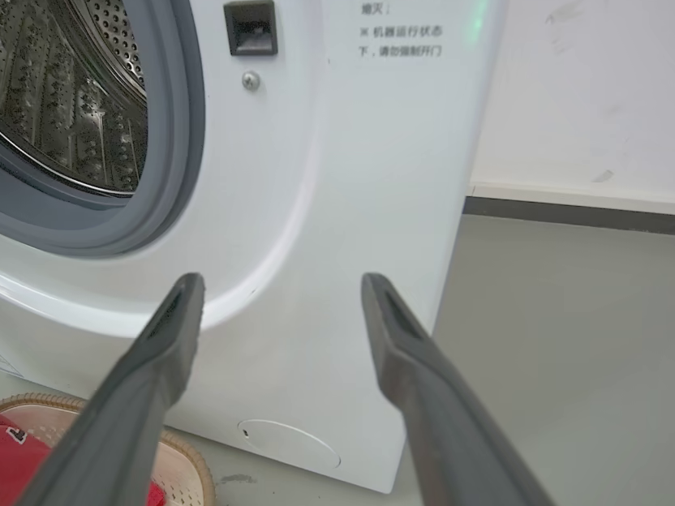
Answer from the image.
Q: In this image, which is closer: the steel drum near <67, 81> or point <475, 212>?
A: The steel drum near <67, 81>
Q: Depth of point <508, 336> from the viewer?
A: Approx. 644 mm
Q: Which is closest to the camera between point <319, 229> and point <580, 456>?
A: Point <319, 229>
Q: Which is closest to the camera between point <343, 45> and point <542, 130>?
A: Point <343, 45>
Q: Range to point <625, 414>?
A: Approx. 545 mm
